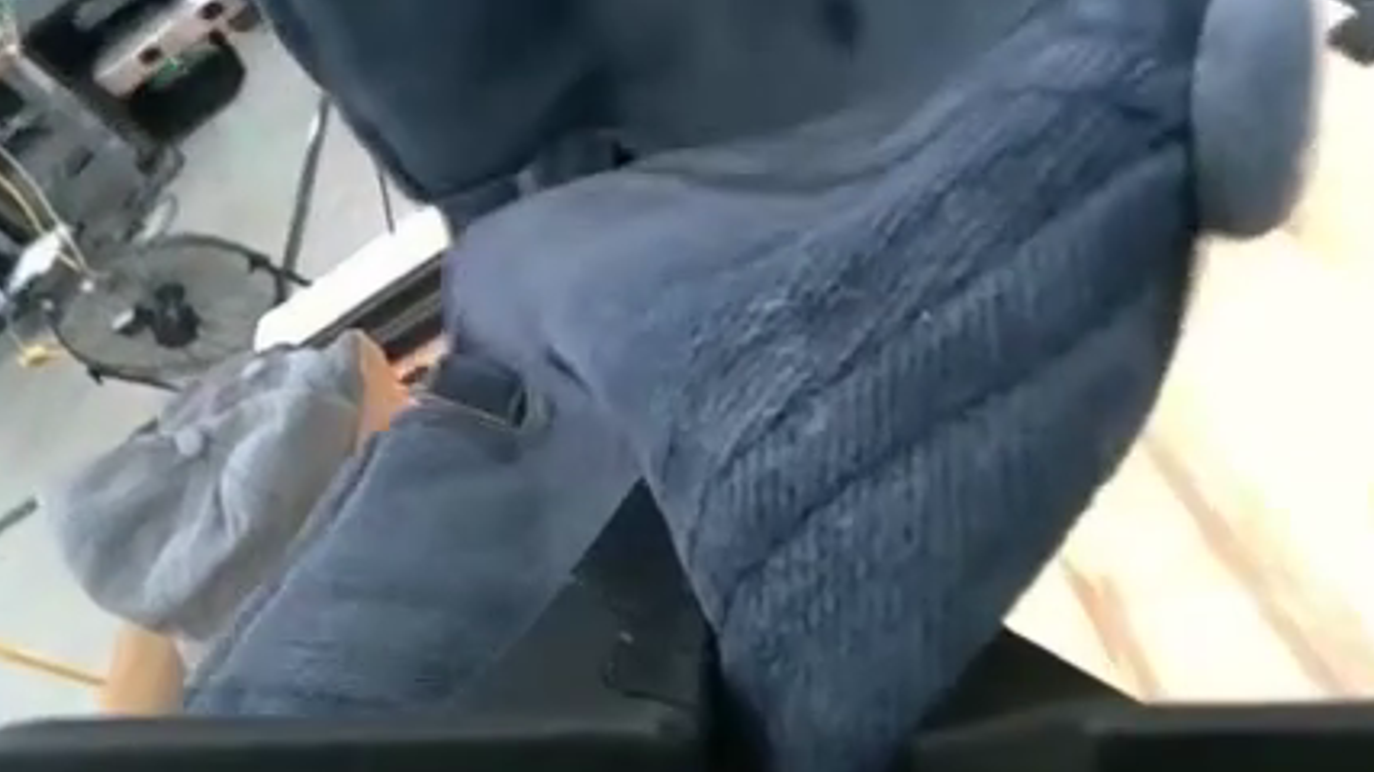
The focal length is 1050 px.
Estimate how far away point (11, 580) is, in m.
2.986
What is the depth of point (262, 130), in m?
4.513
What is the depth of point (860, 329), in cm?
7.5
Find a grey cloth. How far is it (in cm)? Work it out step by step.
Position in the image: (178, 519)
Opposite edges: (88, 594), (361, 395)
Apparent size = √((361 − 88)² + (594 − 395)²) = 338 px
Physical size ≈ 17.5 cm
Depth = focal length × physical size / apparent size = 1050 × 17.5 / 338 = 54.4 cm
